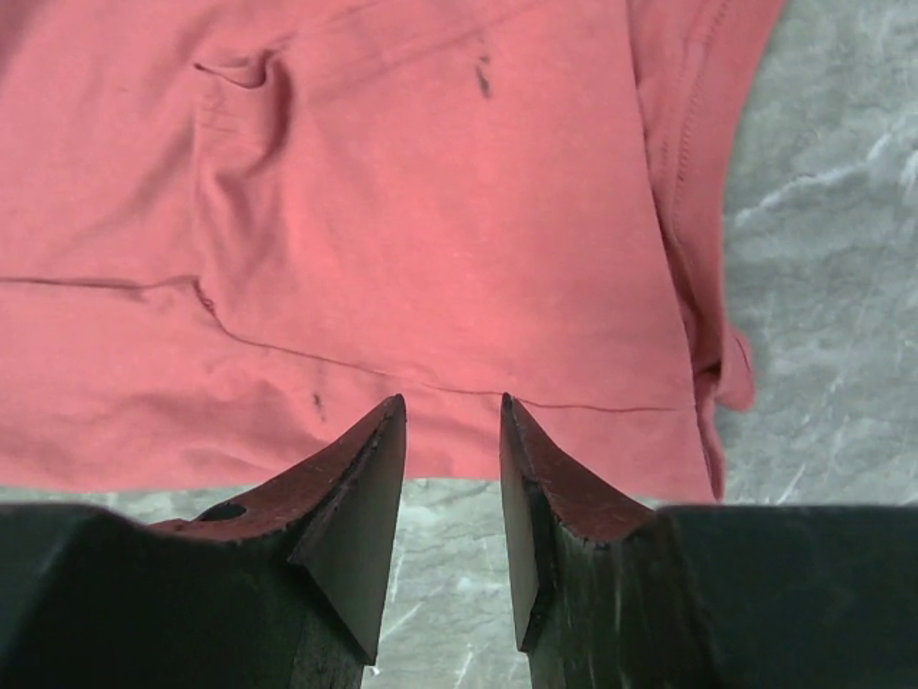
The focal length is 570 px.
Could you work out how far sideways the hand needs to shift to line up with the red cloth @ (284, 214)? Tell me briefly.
My estimate is 7.5 centimeters left.
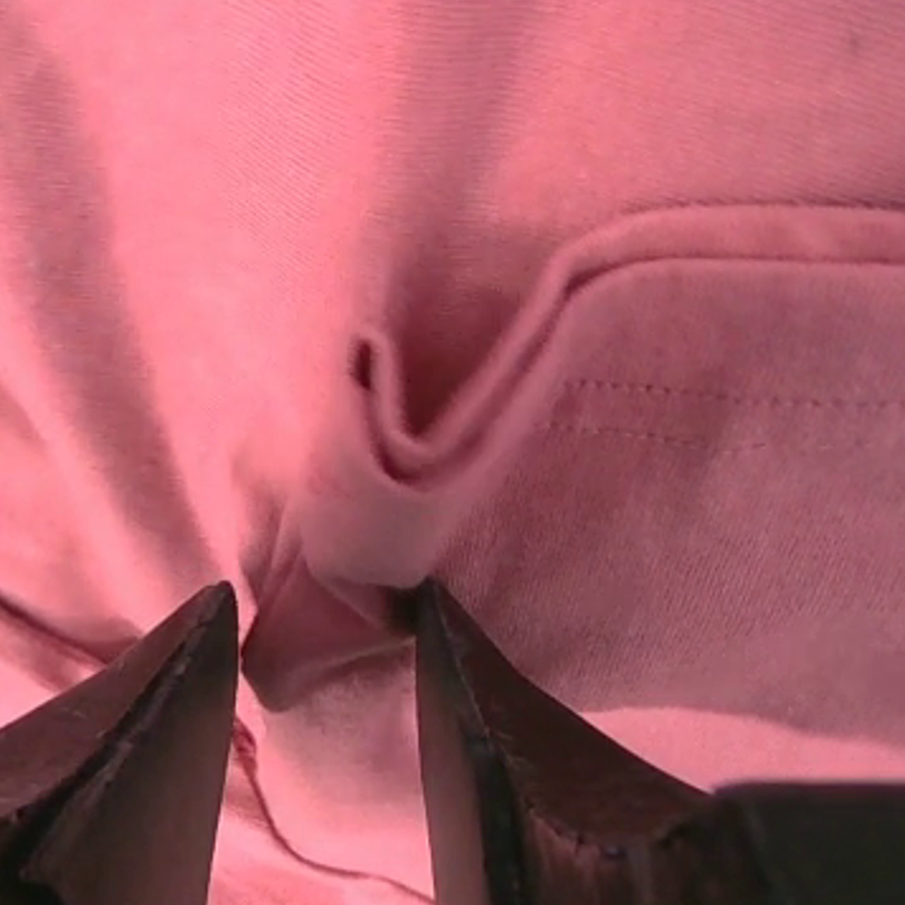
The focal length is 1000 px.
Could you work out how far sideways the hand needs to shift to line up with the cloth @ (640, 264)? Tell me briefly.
My estimate is 3.6 centimeters right.
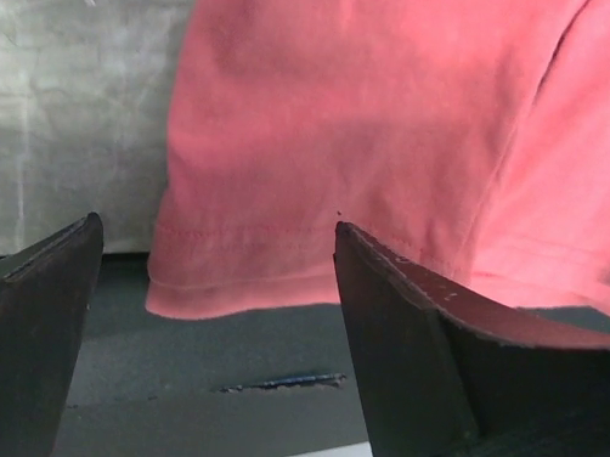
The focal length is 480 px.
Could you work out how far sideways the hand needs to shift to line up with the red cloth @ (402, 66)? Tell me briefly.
My estimate is 6.0 centimeters right.
